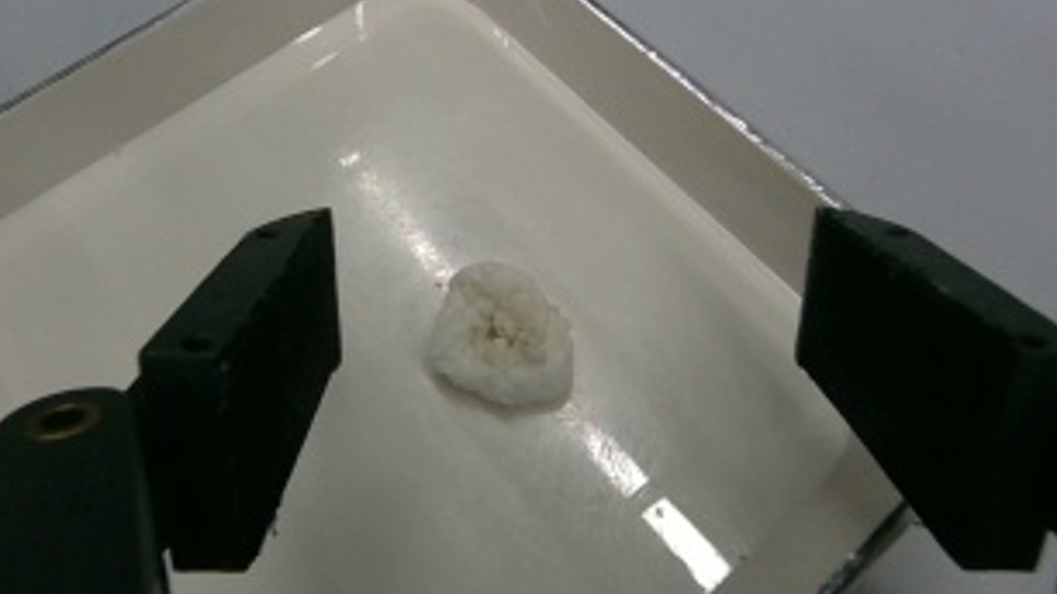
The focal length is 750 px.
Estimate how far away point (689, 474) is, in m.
0.112
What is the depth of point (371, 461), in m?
0.118
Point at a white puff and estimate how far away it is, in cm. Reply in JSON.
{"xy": [502, 333], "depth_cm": 11.9}
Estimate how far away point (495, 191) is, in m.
0.141
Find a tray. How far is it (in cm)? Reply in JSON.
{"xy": [395, 81], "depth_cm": 15.8}
